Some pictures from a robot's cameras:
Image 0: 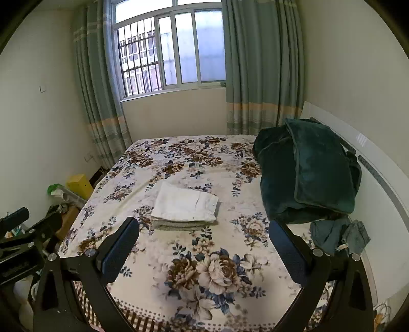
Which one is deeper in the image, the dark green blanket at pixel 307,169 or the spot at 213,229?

spot at 213,229

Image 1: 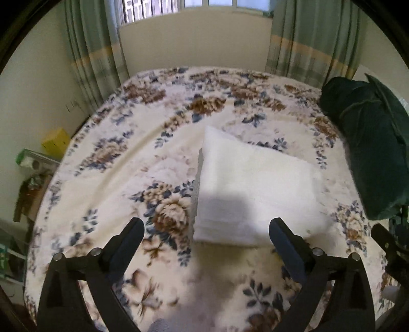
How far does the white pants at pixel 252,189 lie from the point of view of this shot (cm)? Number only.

27.2

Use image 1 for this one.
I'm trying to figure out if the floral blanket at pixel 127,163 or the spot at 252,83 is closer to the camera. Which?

floral blanket at pixel 127,163

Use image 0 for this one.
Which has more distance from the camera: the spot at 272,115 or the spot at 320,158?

spot at 272,115

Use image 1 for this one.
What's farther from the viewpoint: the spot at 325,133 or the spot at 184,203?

spot at 325,133

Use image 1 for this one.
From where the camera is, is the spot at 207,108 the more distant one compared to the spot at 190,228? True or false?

true

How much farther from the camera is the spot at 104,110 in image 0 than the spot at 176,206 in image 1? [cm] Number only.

119.0

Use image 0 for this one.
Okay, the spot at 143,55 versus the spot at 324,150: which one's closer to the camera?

spot at 324,150

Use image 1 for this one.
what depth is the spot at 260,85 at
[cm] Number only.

72.8

